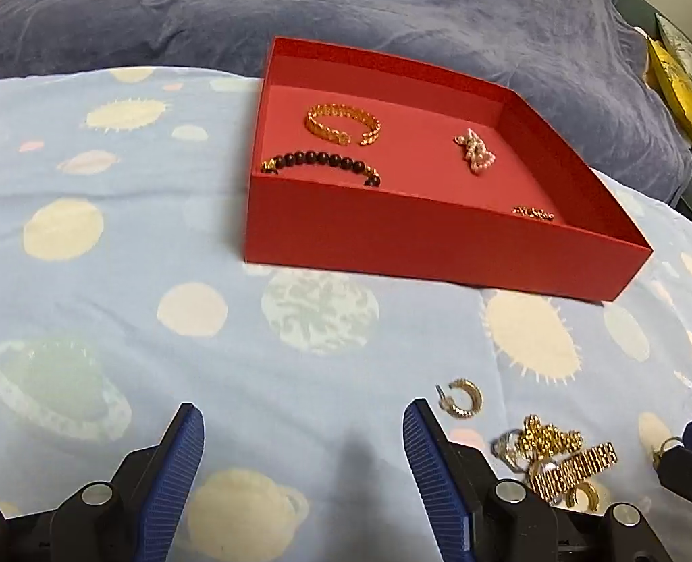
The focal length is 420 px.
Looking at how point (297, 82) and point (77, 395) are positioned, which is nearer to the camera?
point (77, 395)

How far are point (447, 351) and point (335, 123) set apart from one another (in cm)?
21.2

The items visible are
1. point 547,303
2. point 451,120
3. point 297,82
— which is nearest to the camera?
point 547,303

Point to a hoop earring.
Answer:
(462, 398)

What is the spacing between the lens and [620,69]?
1.028 m

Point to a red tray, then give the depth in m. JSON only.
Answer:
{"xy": [438, 249], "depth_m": 0.200}

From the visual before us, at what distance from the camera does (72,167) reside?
0.696 ft

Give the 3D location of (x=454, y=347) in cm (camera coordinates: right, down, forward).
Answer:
(5.1, 3.0, 19.1)

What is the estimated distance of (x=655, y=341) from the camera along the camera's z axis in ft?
0.804

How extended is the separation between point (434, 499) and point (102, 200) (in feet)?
0.699

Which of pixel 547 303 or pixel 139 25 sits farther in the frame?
pixel 139 25

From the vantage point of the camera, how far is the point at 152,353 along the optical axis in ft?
0.488

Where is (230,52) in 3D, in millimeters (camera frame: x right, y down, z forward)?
(-205, -434, 681)

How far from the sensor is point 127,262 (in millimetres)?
175

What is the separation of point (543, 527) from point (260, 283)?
0.501 feet

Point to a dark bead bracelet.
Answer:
[320,165]

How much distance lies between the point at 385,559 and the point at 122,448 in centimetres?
9.8

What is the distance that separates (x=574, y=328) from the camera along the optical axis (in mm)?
226

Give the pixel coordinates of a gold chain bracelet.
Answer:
[343, 123]

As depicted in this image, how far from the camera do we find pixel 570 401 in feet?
0.611

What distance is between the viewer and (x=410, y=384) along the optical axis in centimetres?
17.0
